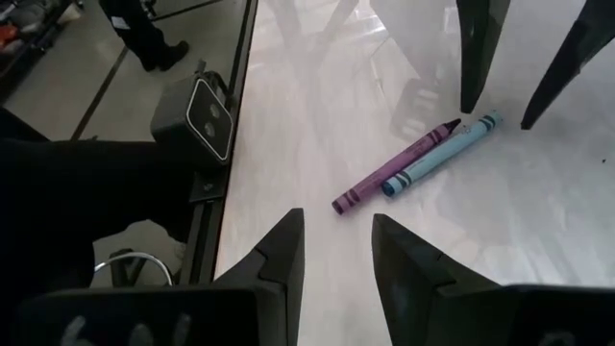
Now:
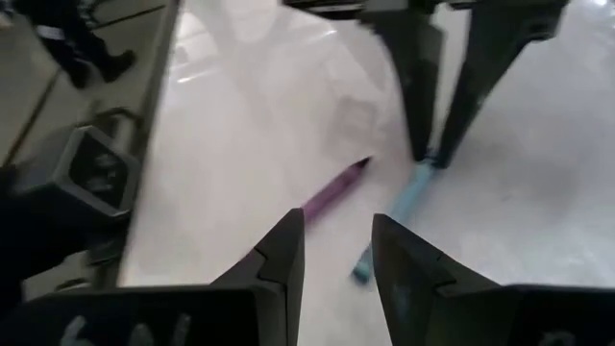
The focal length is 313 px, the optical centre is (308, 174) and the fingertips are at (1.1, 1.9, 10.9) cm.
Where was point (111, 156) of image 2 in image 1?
[219, 108]
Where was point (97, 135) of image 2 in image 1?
[209, 89]
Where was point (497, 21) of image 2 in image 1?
out of view
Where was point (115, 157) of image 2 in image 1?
[222, 109]
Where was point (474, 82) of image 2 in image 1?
[585, 41]
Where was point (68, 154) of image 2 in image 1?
[192, 99]
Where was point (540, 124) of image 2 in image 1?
out of view
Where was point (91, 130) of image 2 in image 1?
[205, 83]
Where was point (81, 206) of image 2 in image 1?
[199, 146]
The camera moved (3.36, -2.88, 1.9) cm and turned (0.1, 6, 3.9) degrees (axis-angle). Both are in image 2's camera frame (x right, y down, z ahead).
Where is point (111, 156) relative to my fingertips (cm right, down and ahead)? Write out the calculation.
Same point in image 1: (219, 108)
Lens distortion: small
With the camera's turn undone = (219, 108) rotated by (-0.1, -6, -3.9) degrees = (178, 114)
Disparity in x = 178 - 111 = 67 px
Pixels from centre = 178 - 308 = -130 px
Depth = (focal length × move right - pixels from centre × move ahead) / disparity = (313 × 3.36 - (-130) × 1.9) / 67 = (1051.68 - (-247)) / 67 = 1298.68 / 67 = 19.4 cm
Right of the camera = (x - centre x) × depth / focal length = (111 - 308) × 19.4 / 313 = -12.2 cm
Down from the camera = (y - centre y) × depth / focal length = (156 - 174) × 19.4 / 313 = -1.1 cm
Offset = (right, down, depth) - fingertips = (-12.2, -1.1, 19.4) - (1.1, 1.9, 10.9) = (-13.3, -3.0, 8.5) cm
Would closing now pinch that exact spot? no
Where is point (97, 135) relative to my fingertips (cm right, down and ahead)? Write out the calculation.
Same point in image 1: (209, 89)
Lens distortion: small
With the camera's turn undone = (209, 89) rotated by (-0.1, -6, -3.9) degrees = (166, 94)
Disparity in x = 166 - 97 = 69 px
Pixels from centre = 166 - 308 = -142 px
Depth = (focal length × move right - pixels from centre × move ahead) / disparity = (313 × 3.36 - (-142) × 1.9) / 69 = (1051.68 - (-269.8)) / 69 = 1321.48 / 69 = 19.2 cm
Right of the camera = (x - centre x) × depth / focal length = (97 - 308) × 19.2 / 313 = -12.9 cm
Down from the camera = (y - centre y) × depth / focal length = (135 - 174) × 19.2 / 313 = -2.4 cm
Offset = (right, down, depth) - fingertips = (-12.9, -2.4, 19.2) - (1.1, 1.9, 10.9) = (-14.0, -4.3, 8.3) cm
Would closing now pinch that exact spot? no
